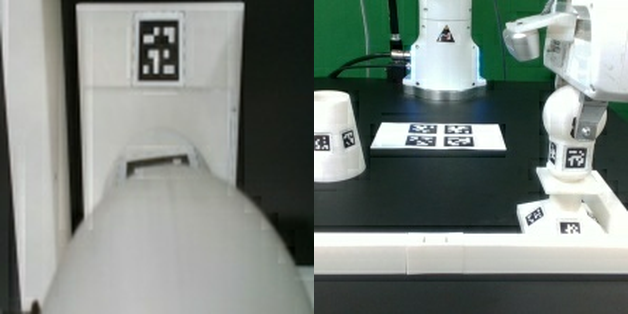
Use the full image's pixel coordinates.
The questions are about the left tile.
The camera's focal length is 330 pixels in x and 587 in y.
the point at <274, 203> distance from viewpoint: 19.4 centimetres
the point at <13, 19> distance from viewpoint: 14.9 centimetres
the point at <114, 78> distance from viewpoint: 17.5 centimetres
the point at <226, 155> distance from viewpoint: 17.9 centimetres
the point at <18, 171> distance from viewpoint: 16.1 centimetres
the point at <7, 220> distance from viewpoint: 19.8 centimetres
